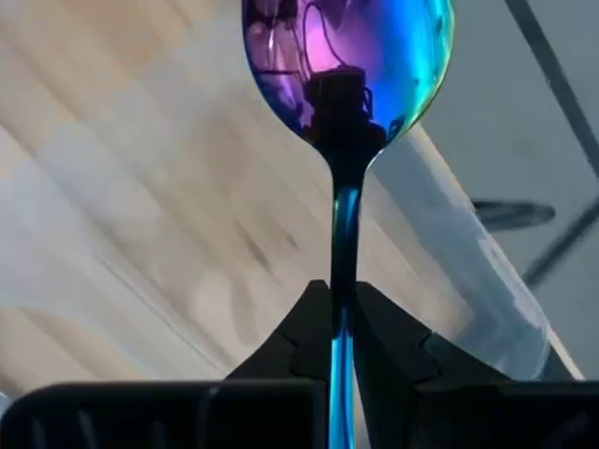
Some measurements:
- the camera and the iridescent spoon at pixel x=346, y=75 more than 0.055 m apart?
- Yep.
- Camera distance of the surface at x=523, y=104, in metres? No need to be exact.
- The camera is 0.96 m from the surface at x=523, y=104.
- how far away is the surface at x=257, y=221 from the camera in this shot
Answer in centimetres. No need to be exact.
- Around 22 cm.
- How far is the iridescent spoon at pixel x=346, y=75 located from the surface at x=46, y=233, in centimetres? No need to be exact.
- About 17 cm, straight-line.
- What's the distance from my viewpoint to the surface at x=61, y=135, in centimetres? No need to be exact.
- It's 19 cm away.
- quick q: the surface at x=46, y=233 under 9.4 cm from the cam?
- Nope.
